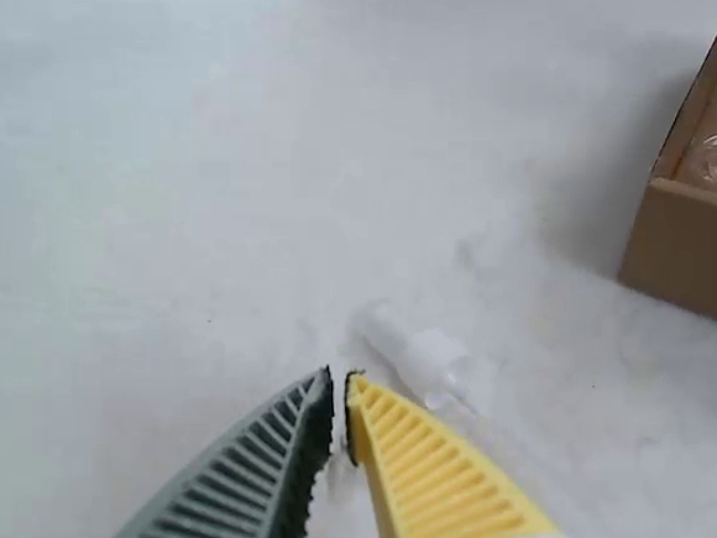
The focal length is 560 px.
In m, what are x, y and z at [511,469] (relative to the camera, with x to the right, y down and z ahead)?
(0.045, 0.060, 0.167)

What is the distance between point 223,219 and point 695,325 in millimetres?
177

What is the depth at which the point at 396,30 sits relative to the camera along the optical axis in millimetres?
295

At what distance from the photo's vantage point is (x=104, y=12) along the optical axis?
0.34 m

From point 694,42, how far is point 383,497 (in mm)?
262

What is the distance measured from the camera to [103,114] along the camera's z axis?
0.28m

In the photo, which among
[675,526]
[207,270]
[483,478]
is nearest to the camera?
[483,478]

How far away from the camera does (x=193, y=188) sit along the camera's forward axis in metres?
0.24

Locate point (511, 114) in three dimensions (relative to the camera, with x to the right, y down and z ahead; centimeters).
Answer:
(6.7, -6.8, 24.8)

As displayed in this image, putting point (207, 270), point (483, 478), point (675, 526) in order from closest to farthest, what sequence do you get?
point (483, 478) < point (675, 526) < point (207, 270)

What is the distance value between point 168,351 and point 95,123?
142mm

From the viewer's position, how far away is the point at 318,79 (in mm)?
279

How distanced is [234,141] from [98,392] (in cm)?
12.4

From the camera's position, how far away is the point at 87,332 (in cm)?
20.9

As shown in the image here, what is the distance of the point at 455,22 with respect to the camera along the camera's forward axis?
11.48 inches

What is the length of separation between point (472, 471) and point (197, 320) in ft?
0.44

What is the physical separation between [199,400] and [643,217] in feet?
0.50

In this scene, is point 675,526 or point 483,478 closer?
point 483,478

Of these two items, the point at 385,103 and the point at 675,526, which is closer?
the point at 675,526

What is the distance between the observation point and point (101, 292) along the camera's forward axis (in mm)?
218

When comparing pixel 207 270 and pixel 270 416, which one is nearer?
pixel 270 416

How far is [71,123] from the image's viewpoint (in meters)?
0.28

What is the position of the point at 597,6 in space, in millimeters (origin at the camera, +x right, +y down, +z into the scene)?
(119, -130, 282)
